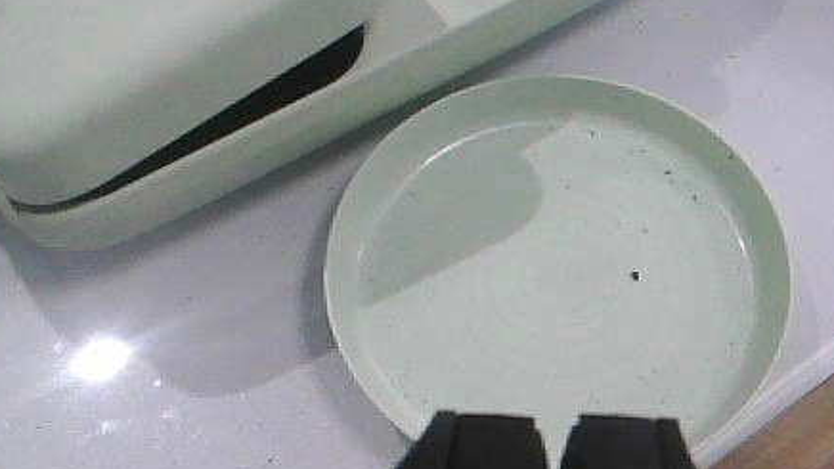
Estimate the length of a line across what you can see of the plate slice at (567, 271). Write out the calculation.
Physical size: about 18.4 cm
Edge pixels: (334, 221), (787, 318)
Size in pixels = sqrt((787 - 334)^2 + (318 - 221)^2) = 463 px
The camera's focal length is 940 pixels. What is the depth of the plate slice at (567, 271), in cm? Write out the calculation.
Depth = focal length * physical size / size in pixels = 940 * 18.4 / 463 = 37.4 cm
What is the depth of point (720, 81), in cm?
44.4
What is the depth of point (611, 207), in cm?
40.2
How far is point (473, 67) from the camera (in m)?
0.409
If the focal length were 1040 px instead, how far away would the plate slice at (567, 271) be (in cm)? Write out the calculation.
Depth = focal length * physical size / size in pixels = 1040 * 18.4 / 463 = 41.3 cm
